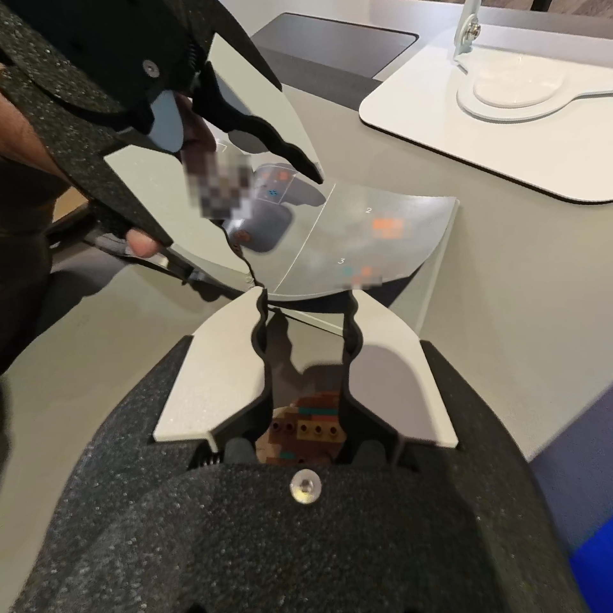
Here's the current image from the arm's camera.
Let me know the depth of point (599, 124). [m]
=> Roughly 0.186m from the viewpoint.
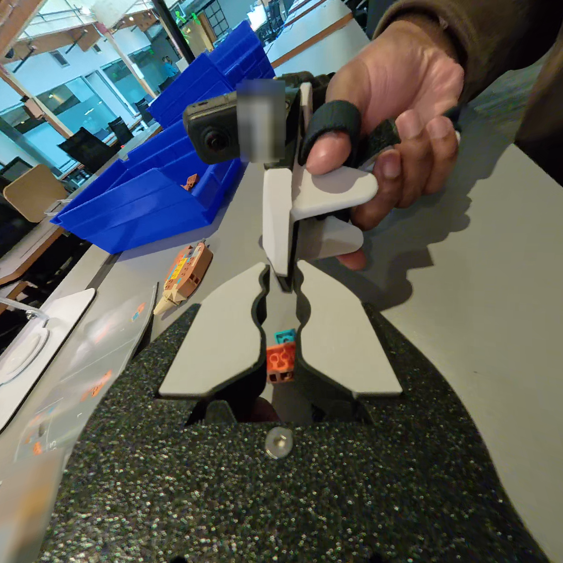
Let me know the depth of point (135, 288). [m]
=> Roughly 0.345m from the viewpoint.
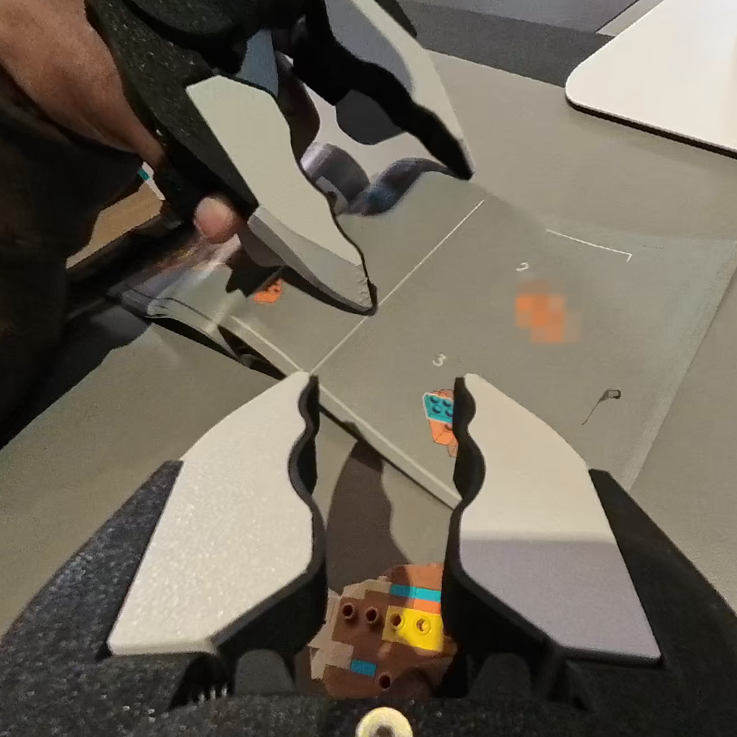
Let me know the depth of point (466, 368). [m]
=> Roughly 0.191m from the viewpoint.
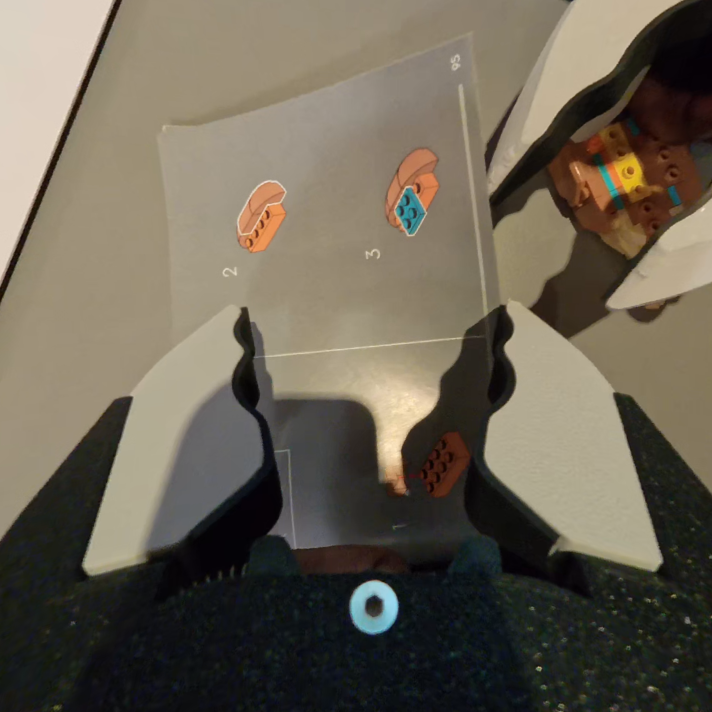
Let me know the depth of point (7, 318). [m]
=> Roughly 0.166m from the viewpoint.
